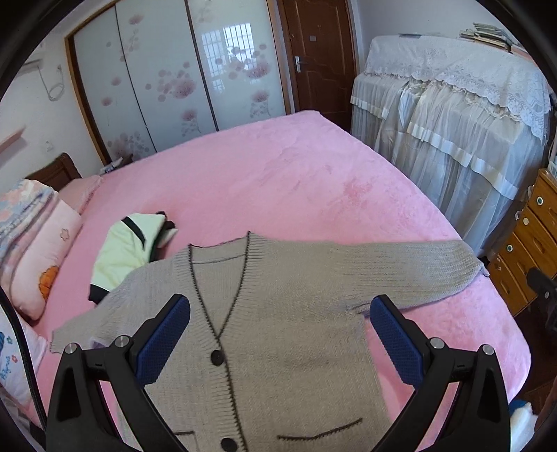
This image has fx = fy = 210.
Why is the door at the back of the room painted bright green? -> It isn't green; it's brown.
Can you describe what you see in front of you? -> I'm looking at a bedroom with a long-sleeved garment spread out on a bed and a folded cloth item beside it. Pillows are on the left, and a wardrobe with flower-patterned doors and a brown door are at the back. On the right there are wooden drawers and something draped with a lace-edged cover.
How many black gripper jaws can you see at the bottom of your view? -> I can see two black gripper jaws.
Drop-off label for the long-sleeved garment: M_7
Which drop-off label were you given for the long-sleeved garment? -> It's M_7.
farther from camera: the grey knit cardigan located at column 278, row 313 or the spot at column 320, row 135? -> spot at column 320, row 135
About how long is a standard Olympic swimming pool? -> An Olympic swimming pool is 50 metres long.
